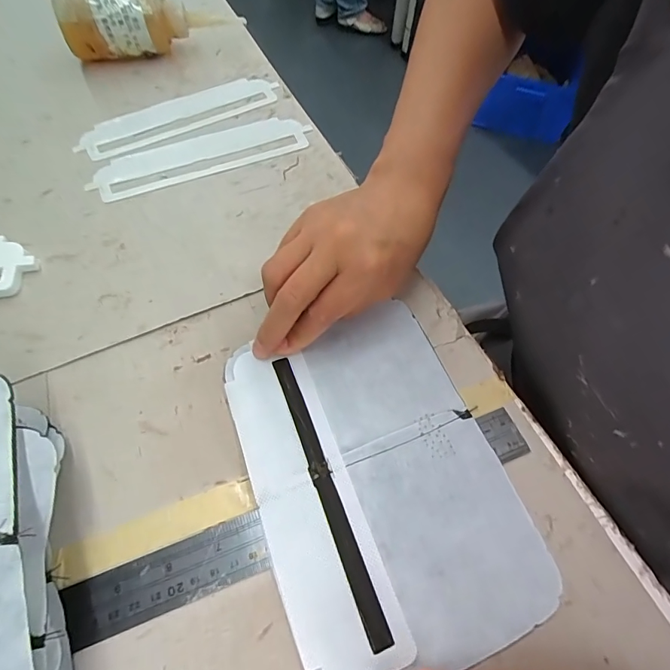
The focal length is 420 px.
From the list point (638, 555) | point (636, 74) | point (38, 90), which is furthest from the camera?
point (38, 90)

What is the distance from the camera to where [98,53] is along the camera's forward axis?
415 mm

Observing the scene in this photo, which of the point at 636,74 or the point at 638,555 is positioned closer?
the point at 636,74

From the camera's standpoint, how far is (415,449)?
243 mm

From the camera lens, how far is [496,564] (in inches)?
8.44

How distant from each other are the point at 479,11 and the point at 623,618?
36.8 centimetres

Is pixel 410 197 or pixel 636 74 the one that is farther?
pixel 410 197

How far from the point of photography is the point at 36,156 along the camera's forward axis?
363 millimetres

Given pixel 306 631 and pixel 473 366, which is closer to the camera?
pixel 306 631

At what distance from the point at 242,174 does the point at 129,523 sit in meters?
0.270

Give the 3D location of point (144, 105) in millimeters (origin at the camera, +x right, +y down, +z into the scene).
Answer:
(-182, -220, 405)

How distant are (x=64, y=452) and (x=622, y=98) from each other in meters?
0.344

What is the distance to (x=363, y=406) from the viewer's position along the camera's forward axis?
25.7cm

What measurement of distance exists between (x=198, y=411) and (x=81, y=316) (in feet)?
0.352

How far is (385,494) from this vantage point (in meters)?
0.231

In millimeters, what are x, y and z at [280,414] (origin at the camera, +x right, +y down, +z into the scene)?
(-33, 47, 252)

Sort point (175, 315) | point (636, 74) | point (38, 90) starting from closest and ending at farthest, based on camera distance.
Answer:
point (636, 74), point (175, 315), point (38, 90)

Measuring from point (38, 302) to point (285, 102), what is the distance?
27.6 cm

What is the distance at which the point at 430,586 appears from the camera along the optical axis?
210 mm

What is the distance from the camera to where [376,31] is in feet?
5.587

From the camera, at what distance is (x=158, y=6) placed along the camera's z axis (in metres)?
0.398

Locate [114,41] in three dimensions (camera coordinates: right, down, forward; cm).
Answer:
(-21.2, -28.2, 40.5)
